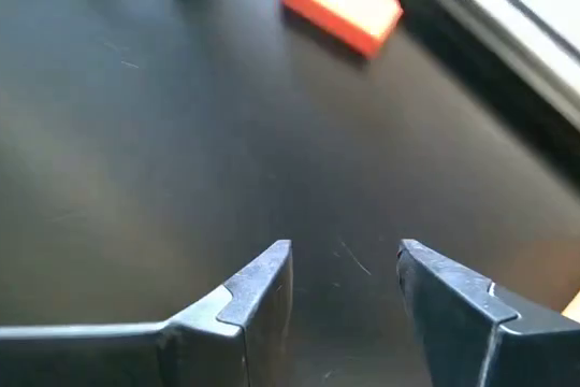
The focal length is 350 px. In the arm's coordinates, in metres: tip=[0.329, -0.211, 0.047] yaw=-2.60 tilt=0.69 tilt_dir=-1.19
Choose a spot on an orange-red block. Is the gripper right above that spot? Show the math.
Orange-red block: pixel (359, 20)
Where the gripper would land: (324, 271)
Error right in the picture ≈ 0.016 m
Error up in the picture ≈ 0.125 m
Picture right, in the arm's axes = (cos(yaw), sin(yaw)) = (cos(-2.60), sin(-2.60)) = (-0.857, -0.516)
Picture up, in the arm's axes = (-sin(yaw), cos(yaw)) = (0.516, -0.857)
Move = error right × picture right + error up × picture up = 0.016 × (-0.857, -0.516) + 0.125 × (0.516, -0.857) = (0.051, -0.115) m
New position = tip + move = (0.329, -0.211) + (0.051, -0.115) = (0.380, -0.326) m
Length of the move = √(0.051² + (-0.115)²) = 0.126 m
Lined up (within 0.02 m)? 0.126 ≥ 0.02, so no
